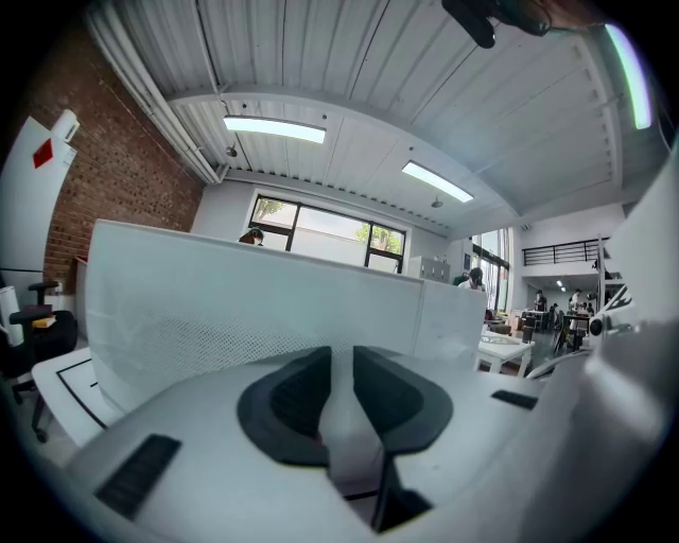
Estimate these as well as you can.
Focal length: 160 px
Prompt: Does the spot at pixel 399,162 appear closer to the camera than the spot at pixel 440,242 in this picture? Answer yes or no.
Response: Yes

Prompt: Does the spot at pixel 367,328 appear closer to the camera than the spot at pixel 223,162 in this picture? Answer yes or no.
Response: Yes

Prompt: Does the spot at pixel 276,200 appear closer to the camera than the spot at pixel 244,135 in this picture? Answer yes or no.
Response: No

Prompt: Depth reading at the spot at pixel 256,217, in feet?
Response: Somewhere near 9.6 feet.

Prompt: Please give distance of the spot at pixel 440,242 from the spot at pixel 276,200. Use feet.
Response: About 13.3 feet apart.

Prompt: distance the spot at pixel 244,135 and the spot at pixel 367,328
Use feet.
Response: Somewhere around 9.6 feet.

